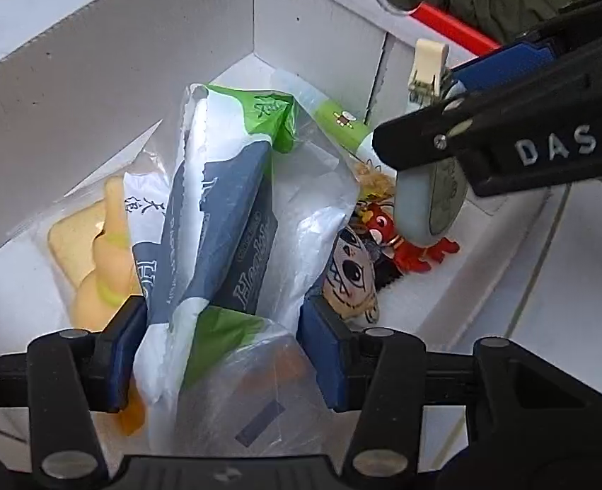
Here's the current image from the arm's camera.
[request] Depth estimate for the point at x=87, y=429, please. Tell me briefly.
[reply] About 6.8 cm from the camera.
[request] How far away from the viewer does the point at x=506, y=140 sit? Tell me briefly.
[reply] 11.3 cm.
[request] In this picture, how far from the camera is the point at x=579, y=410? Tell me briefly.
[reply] Roughly 7.3 cm.
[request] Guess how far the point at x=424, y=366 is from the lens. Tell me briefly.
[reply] About 9.3 cm from the camera.
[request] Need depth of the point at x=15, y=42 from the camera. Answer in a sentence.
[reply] That's 34.8 cm.
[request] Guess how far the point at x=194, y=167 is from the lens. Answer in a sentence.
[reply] Its depth is about 12.9 cm.
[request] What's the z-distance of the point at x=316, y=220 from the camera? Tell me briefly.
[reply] Roughly 14.3 cm.
